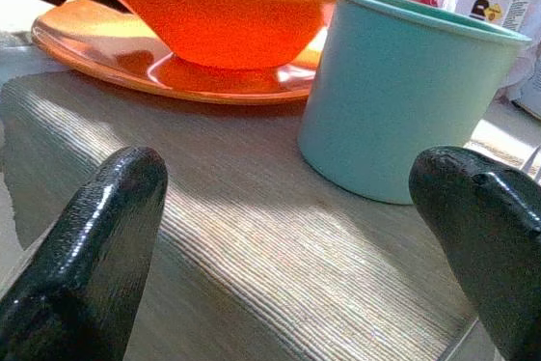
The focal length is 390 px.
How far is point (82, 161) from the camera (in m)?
0.159
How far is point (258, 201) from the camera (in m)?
0.157
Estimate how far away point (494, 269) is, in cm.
7.2
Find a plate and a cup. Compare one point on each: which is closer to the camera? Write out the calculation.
Plate: pixel (106, 43), depth: about 26.1 cm
Cup: pixel (411, 72), depth: about 14.7 cm
Depths: 14.7 < 26.1
Closer to the camera: cup
